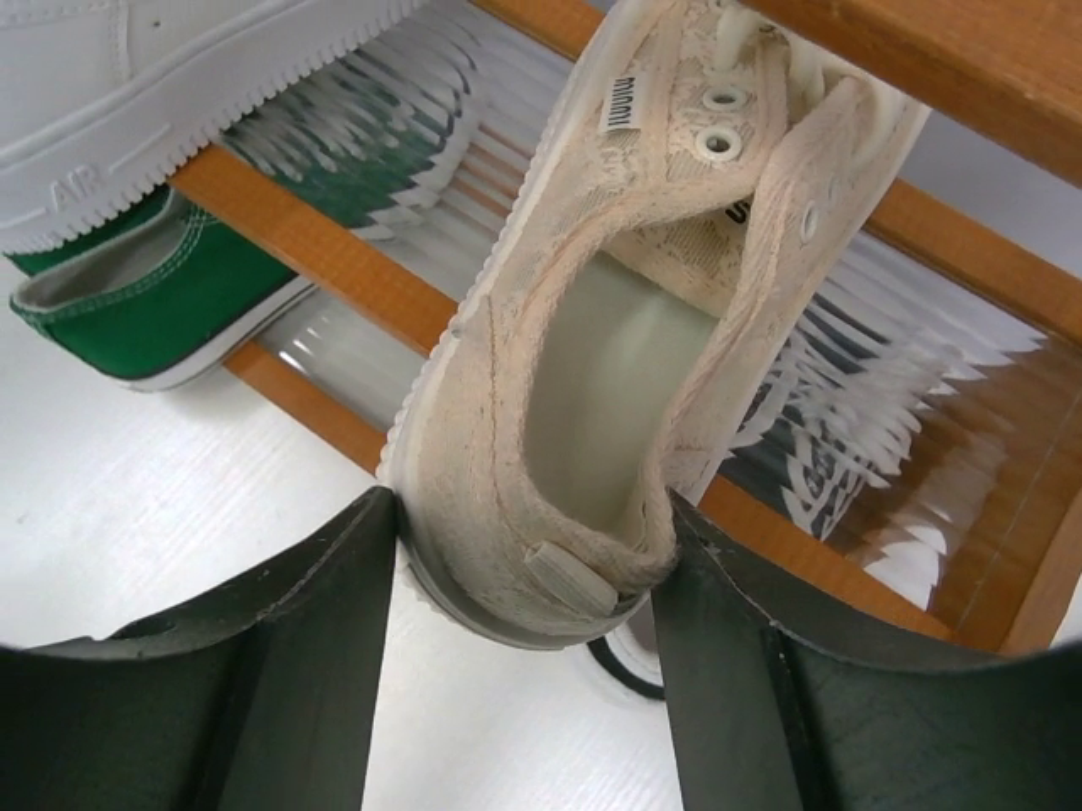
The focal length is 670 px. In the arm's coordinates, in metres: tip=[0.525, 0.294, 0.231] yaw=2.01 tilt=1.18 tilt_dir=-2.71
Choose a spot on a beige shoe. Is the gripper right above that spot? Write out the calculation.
Beige shoe: at (626, 304)
Spot straight below the gripper: (524, 500)
Error right in the picture ≈ 0.023 m
Error up in the picture ≈ 0.044 m
Picture right, in the arm's axes = (cos(yaw), sin(yaw)) = (cos(2.01), sin(2.01)) = (-0.425, 0.905)
Picture up, in the arm's axes = (-sin(yaw), cos(yaw)) = (-0.905, -0.425)
Move = error right · picture right + error up · picture up = 0.023 · (-0.425, 0.905) + 0.044 · (-0.905, -0.425) = (-0.050, 0.002) m
New position = tip + move = (0.525, 0.294) + (-0.050, 0.002) = (0.475, 0.296) m
Length of the move = √((-0.050)² + 0.002²) = 0.050 m
Lined up (within 0.02 m)? 0.050 ≥ 0.02, so no
